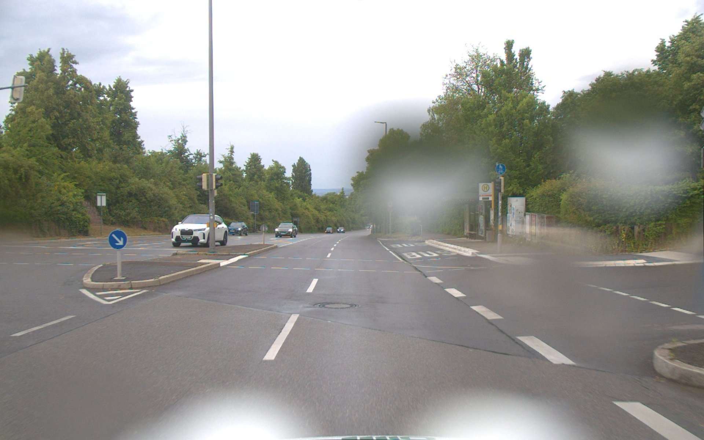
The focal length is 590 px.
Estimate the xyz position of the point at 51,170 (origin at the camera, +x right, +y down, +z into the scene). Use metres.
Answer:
(-20.08, -2.88, 38.86)

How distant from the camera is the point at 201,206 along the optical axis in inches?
2435

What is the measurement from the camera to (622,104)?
29.2 metres

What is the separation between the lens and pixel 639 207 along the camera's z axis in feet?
65.0

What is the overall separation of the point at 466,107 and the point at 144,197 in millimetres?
29237

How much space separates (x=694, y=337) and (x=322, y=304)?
5.95 meters

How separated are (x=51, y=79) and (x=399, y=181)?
3073 centimetres

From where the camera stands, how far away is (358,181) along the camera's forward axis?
59438mm

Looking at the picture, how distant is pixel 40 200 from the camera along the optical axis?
35.3m

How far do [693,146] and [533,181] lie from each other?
39.3 feet

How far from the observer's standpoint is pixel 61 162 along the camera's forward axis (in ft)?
131

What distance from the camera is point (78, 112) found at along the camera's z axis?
4483cm

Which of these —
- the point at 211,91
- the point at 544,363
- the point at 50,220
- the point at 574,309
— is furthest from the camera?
the point at 50,220

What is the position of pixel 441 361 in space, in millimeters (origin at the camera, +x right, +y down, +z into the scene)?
(926, 1531, 6553)

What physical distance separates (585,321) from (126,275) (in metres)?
9.75

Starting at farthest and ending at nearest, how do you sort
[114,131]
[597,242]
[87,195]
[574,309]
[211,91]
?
[114,131] → [87,195] → [211,91] → [597,242] → [574,309]

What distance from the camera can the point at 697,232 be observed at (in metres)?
18.8

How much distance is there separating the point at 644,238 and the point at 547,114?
875 inches

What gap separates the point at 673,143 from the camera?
21206 millimetres

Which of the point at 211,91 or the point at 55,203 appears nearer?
the point at 211,91

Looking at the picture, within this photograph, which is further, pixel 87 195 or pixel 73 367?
pixel 87 195

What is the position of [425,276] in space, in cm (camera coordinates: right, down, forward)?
(197, 166, 1713)

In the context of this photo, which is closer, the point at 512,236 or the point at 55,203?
the point at 512,236
